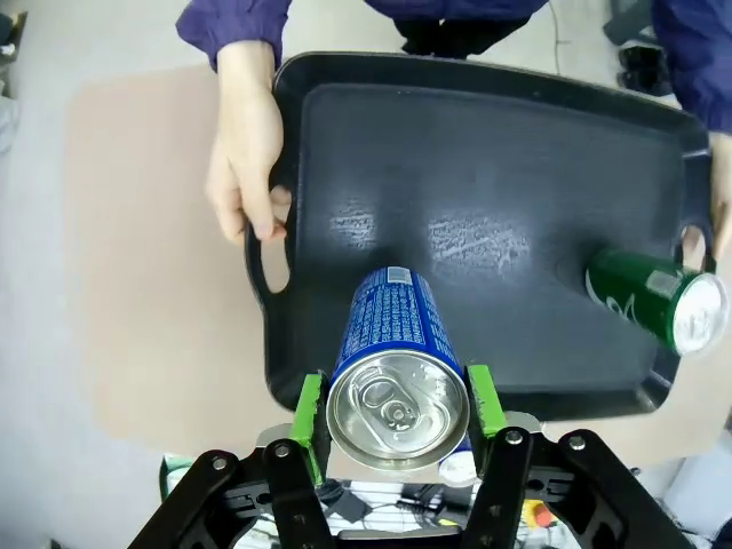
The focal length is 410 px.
Seen from the camera, which is farther off, the spot at pixel (114, 471) or the spot at pixel (157, 313)? The spot at pixel (114, 471)
how far between the spot at pixel (199, 105) and the spot at pixel (114, 471)
I need it in centimeters. No need to be exact. Don't use digits. Two hundred eleven centimetres
Depth of the spot at pixel (445, 478) from the viewer, in centimeters? No need to be exact. Don't use digits. Forty-two centimetres
Of the two, the spot at pixel (58, 126) and the spot at pixel (199, 105), which one is farther back? The spot at pixel (58, 126)
depth from camera for the spot at pixel (206, 323)
I need it in centimeters. No need to be exact. Don't use digits. Fifty-five centimetres
Tell me the distance from the camera to the spot at pixel (138, 69). I need it in centimeters. No need to be exact. Don't use digits. One hundred thirty centimetres
Measure the spot at pixel (138, 69) to the spot at pixel (206, 323), straight line. I need it in centimeters. No need to be exact. Don't use digits. One hundred thirty-three centimetres
